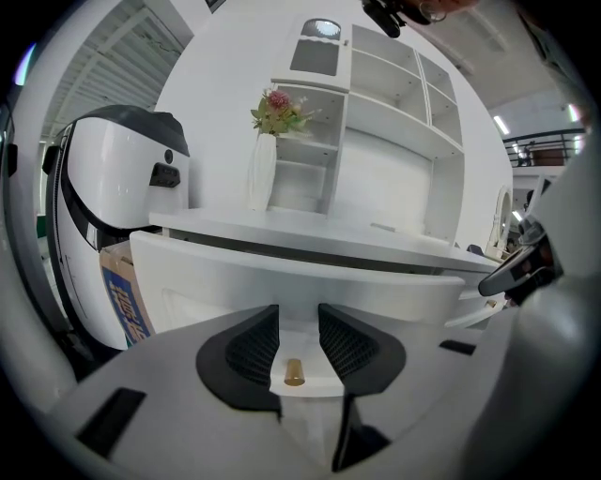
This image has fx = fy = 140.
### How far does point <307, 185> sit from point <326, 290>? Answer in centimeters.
65.5 centimeters.

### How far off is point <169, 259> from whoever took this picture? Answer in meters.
0.102 meters.

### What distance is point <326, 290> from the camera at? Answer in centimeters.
10.5 centimeters.

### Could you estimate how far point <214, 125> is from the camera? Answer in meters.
0.588 meters.

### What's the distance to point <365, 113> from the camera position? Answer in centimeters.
47.4 centimeters.

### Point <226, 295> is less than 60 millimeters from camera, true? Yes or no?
No.

